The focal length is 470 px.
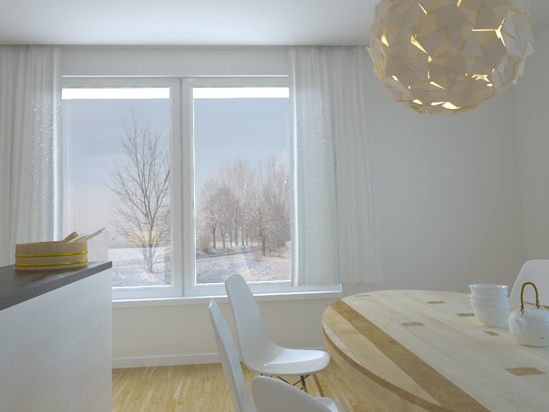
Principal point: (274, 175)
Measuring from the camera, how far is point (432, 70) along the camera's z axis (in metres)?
1.75

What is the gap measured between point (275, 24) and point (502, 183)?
2497 mm

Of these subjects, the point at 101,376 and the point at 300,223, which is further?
the point at 300,223

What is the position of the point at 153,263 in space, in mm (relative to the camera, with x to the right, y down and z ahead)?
(-1044, 751, 4096)

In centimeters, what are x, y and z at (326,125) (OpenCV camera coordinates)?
(46, -45, 416)

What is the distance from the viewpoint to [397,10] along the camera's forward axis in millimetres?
1815

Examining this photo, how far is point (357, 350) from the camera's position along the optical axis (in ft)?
5.35

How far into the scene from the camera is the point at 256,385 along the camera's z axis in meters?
0.89

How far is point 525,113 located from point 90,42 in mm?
3846

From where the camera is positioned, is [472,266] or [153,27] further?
[472,266]

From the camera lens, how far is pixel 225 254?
4.15m

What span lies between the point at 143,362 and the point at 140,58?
258cm

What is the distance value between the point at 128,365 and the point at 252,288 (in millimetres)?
1183

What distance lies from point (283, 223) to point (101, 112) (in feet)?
6.16

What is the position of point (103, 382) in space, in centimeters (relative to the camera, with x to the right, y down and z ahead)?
(-99, 119, 275)

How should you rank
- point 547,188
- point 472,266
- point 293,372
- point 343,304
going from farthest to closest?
point 472,266
point 547,188
point 343,304
point 293,372

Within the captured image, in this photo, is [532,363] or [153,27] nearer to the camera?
[532,363]

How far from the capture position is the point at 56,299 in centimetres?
205

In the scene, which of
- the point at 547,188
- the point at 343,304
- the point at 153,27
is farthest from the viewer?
the point at 547,188

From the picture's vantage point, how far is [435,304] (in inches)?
94.8

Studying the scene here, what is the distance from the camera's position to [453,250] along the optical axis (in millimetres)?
4234

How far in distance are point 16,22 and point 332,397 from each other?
11.5 feet

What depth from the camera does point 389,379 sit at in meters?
1.33
